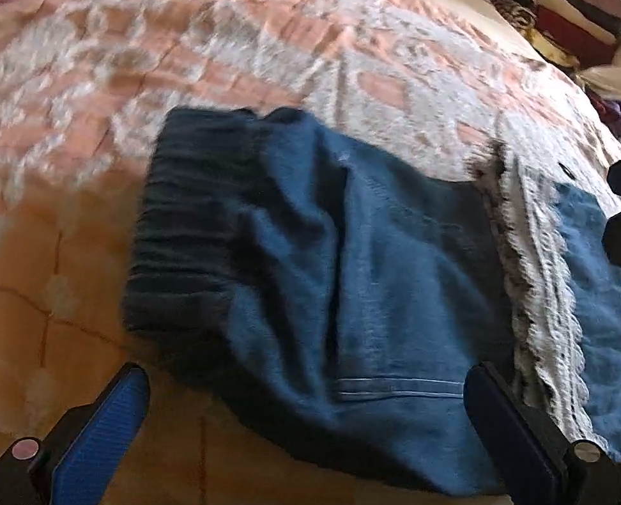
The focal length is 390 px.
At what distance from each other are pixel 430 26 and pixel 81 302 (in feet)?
1.936

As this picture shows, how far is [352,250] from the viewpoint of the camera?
144mm

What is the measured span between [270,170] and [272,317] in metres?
0.048

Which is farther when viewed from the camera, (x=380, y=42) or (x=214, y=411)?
(x=380, y=42)

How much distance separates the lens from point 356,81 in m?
0.297

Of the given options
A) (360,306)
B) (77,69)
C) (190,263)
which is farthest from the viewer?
(77,69)

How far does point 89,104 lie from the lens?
19.8cm

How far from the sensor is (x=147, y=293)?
0.366 feet

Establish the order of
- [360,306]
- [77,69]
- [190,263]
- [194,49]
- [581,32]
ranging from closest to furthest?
[190,263]
[360,306]
[77,69]
[194,49]
[581,32]

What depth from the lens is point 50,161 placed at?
161 mm

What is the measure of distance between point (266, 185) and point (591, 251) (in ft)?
0.860

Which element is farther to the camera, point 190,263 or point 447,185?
point 447,185

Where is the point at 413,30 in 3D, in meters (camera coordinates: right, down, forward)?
(0.141, -0.305, 0.467)

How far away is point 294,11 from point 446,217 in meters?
0.278

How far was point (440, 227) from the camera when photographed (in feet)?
0.673

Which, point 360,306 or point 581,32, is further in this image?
point 581,32

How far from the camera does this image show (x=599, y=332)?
21.0cm

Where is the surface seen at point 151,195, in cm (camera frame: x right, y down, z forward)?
(-5.2, -1.9, 12.1)

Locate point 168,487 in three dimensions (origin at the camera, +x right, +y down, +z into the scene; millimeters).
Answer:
(-55, 91, 126)

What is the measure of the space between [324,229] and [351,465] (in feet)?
0.275

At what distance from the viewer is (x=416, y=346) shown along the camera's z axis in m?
0.145

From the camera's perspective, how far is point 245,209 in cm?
12.4

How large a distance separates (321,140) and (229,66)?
0.146 meters
